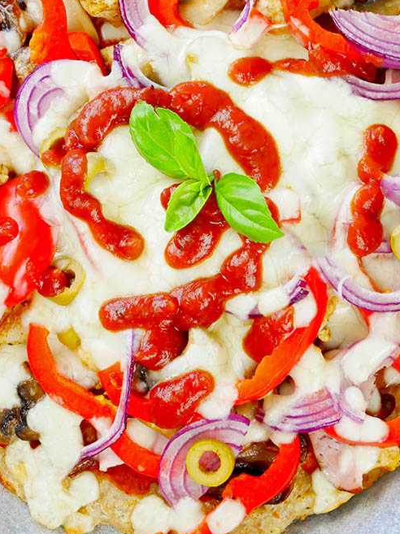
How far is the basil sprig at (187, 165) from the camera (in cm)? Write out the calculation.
Opposite edges: (132, 109), (281, 236)
Real size ≈ 7.8 cm
Size in the image = √((281 - 132)² + (236 - 109)²) = 196 px
Focal length ≈ 1180 px
Depth = focal length × real size / size in the image = 1180 × 7.8 / 196 = 47.0 cm
